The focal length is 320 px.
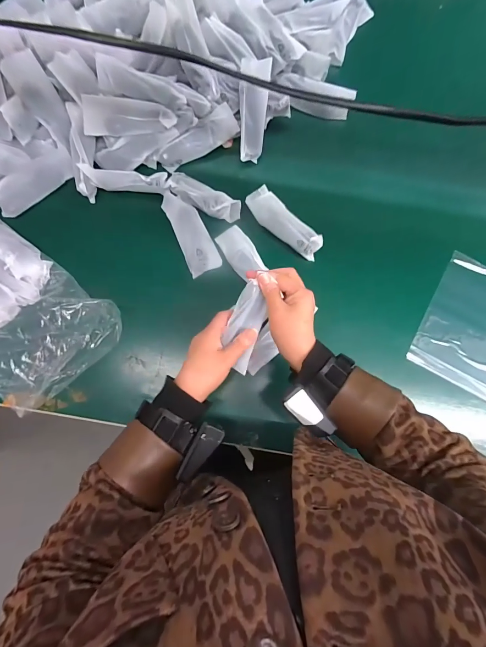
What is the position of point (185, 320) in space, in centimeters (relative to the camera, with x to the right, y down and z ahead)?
(-12.5, -0.7, 68.7)

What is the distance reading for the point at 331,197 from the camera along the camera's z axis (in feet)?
2.13

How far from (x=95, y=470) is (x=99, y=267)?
382mm

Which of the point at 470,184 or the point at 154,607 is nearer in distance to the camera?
the point at 154,607

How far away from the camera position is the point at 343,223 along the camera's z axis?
647mm

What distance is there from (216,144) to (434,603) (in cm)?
64.1

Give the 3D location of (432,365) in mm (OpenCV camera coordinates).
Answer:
(321, 71, 534)

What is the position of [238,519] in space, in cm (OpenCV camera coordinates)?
(-0.3, 13.8, 22.2)

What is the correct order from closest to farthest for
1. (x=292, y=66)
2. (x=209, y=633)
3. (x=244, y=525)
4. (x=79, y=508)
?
(x=209, y=633), (x=244, y=525), (x=79, y=508), (x=292, y=66)

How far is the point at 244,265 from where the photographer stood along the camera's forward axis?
529mm

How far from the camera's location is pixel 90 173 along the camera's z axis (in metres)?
0.53

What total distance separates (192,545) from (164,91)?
0.60m

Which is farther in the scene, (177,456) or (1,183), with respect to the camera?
(1,183)

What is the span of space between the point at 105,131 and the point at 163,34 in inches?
6.83

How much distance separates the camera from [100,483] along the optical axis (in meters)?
0.31

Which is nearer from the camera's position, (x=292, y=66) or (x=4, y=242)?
(x=4, y=242)

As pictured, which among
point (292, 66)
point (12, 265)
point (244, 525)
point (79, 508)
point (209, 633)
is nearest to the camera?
point (209, 633)

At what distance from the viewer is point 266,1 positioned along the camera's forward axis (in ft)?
1.90

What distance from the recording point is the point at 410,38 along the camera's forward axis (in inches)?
27.72

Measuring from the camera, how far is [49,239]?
54.2 cm

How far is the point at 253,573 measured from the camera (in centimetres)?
18.5

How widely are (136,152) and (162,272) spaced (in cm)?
22.1

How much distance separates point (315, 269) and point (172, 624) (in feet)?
2.00
